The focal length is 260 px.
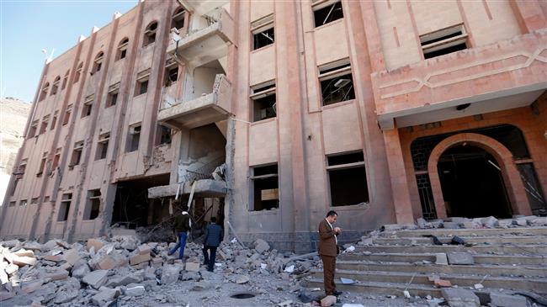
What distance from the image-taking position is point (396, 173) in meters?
8.34

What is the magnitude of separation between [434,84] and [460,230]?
3.88 meters

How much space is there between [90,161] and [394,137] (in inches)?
707

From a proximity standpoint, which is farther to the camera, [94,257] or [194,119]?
[194,119]

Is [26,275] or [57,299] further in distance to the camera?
[26,275]

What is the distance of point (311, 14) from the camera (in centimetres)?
1217

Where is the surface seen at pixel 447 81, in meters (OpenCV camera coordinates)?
(4.73, -1.97, 7.20)

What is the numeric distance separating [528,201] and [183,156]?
44.3ft

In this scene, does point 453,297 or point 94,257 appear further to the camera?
point 94,257

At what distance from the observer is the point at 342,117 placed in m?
10.0

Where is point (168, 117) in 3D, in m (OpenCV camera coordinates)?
(-5.00, -1.73, 12.60)

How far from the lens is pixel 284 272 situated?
7371 millimetres

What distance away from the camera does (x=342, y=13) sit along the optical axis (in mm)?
12891

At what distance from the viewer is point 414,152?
9.43 meters

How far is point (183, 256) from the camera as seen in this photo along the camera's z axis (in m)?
8.65

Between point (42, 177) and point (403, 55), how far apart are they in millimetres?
24594

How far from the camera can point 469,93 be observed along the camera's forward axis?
6883 mm

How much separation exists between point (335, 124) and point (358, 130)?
93 cm

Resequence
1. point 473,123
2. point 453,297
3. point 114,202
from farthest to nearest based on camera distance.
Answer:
point 114,202, point 473,123, point 453,297

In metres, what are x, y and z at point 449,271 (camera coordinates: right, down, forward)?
(3.41, 2.28, 5.11)

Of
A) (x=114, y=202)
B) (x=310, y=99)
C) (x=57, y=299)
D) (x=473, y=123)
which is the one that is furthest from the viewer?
(x=114, y=202)

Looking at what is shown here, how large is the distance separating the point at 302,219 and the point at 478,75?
673 cm

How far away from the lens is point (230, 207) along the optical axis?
11.2 m
